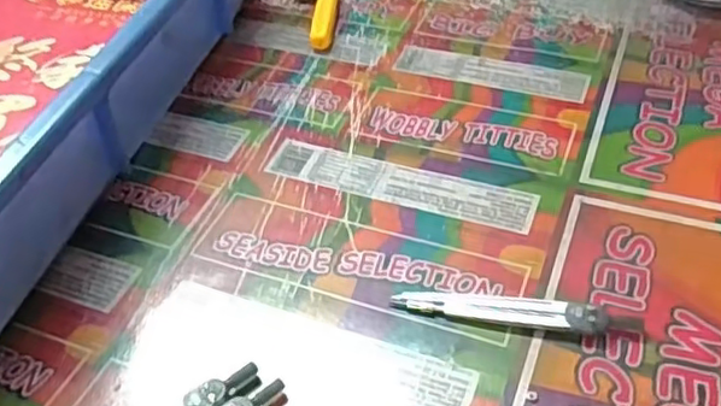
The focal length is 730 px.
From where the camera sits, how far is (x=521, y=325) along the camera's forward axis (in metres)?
0.34

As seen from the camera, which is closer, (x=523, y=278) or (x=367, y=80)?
(x=523, y=278)

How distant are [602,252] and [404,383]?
0.12 metres

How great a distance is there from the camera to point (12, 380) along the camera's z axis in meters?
0.34

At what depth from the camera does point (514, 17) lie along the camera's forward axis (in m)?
0.52

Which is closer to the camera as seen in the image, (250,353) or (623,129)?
(250,353)

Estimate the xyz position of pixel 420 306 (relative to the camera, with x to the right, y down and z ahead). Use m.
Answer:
(0.028, 0.049, 0.348)

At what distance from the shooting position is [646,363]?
319 mm

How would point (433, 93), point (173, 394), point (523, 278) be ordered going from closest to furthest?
point (173, 394), point (523, 278), point (433, 93)

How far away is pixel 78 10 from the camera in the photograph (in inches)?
22.30

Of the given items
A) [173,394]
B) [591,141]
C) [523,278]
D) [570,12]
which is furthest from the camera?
[570,12]

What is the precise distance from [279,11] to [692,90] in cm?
29.5

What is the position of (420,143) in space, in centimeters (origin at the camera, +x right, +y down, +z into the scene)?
(3.5, -3.5, 43.1)

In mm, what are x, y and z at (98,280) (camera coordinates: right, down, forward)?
(-133, 39, 378)

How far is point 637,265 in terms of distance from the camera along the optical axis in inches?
13.98

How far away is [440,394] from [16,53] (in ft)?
1.30

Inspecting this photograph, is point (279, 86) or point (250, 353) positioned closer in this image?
point (250, 353)

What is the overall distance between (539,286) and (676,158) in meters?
0.12

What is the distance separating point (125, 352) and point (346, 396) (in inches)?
4.19

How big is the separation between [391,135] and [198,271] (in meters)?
0.14

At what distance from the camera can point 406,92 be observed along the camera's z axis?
46.6 cm

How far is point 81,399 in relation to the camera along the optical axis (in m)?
0.33

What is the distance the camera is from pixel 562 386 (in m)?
0.31
